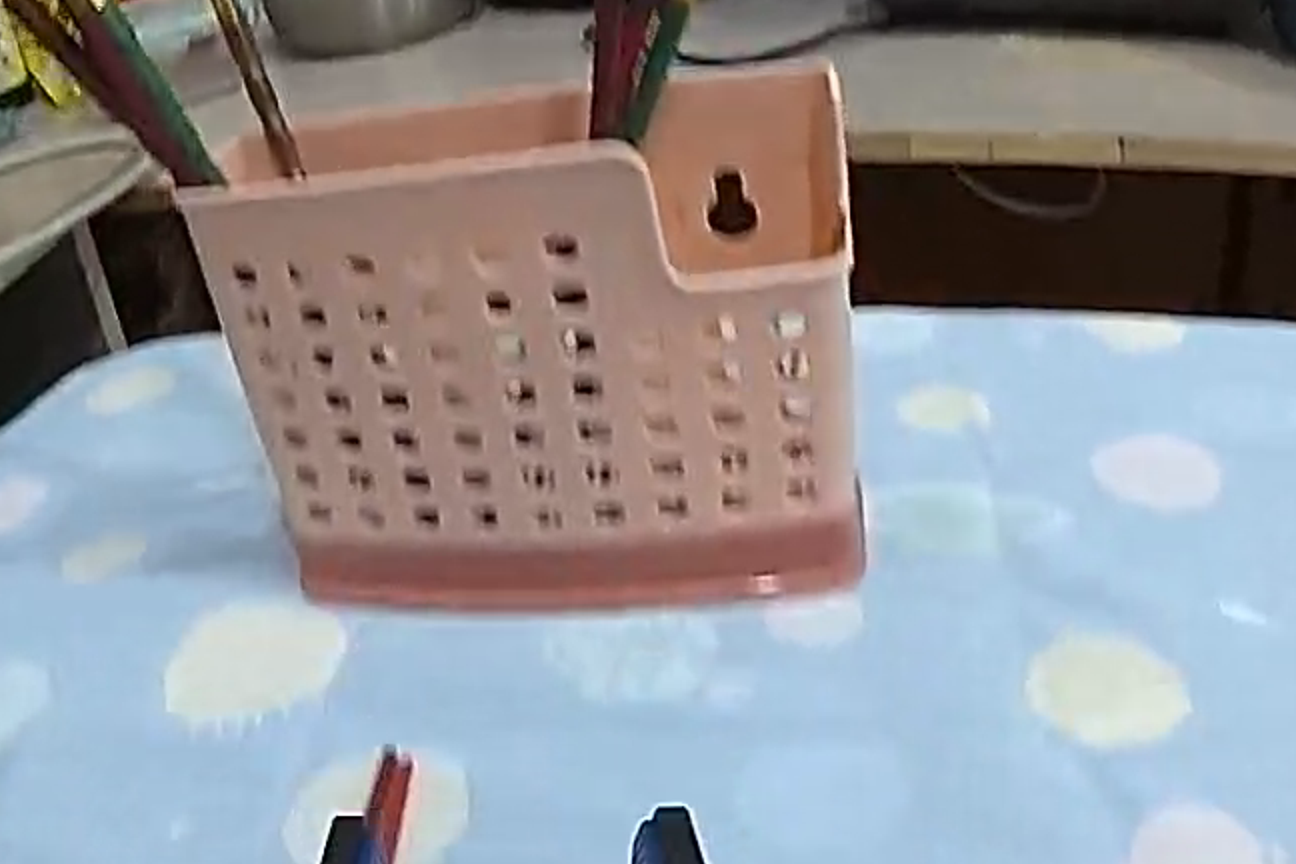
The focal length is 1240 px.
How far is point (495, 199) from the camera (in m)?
0.31
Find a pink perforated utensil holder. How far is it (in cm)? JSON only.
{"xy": [551, 391], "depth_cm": 34.4}
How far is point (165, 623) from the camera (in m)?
0.41
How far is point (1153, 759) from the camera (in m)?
0.29
